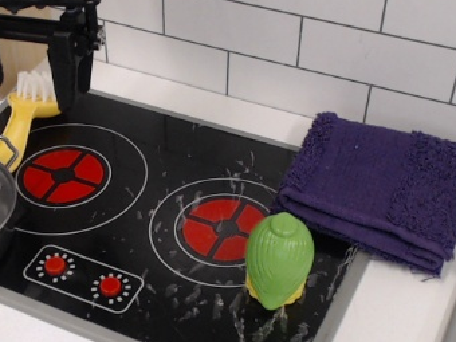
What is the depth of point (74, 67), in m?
0.444
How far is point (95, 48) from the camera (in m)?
0.441
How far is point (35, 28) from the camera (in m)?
0.447
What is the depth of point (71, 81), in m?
0.450
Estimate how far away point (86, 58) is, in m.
0.465
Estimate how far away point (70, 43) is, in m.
0.435
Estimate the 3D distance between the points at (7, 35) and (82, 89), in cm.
5.2
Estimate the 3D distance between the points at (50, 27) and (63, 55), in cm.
2.0
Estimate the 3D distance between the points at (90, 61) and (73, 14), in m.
0.033
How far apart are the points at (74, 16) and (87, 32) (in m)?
0.011
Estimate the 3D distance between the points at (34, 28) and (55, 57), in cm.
2.1
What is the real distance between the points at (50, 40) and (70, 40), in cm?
1.2
